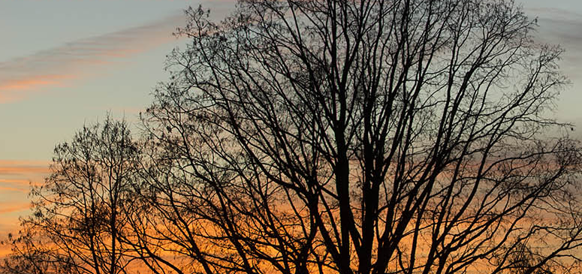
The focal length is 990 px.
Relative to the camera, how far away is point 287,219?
25969 mm

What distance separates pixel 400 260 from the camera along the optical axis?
2525cm

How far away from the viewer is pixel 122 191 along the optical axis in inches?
1403

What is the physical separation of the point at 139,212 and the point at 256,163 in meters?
4.24

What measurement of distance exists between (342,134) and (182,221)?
15.3 ft

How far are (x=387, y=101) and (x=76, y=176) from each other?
20942 millimetres

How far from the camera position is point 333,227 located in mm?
25236

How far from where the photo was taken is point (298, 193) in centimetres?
2509

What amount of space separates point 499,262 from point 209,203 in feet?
24.4

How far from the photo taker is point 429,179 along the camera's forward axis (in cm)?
2585

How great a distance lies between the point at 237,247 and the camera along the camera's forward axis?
24.3 meters

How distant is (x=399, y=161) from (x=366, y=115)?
1.49 meters

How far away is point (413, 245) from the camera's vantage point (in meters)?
25.2

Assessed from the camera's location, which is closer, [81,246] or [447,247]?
[447,247]

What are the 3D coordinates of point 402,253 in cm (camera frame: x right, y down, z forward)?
(278, 295, 2556)

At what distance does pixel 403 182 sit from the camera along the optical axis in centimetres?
2589

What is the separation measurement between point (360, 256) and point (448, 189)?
123 inches

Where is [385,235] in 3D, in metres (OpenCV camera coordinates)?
(2.33, 2.46, 25.16)

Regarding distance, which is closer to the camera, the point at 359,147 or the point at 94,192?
the point at 359,147

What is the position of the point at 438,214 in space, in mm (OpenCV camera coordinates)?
(3749, 1997, 26140)

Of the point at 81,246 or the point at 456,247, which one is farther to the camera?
the point at 81,246
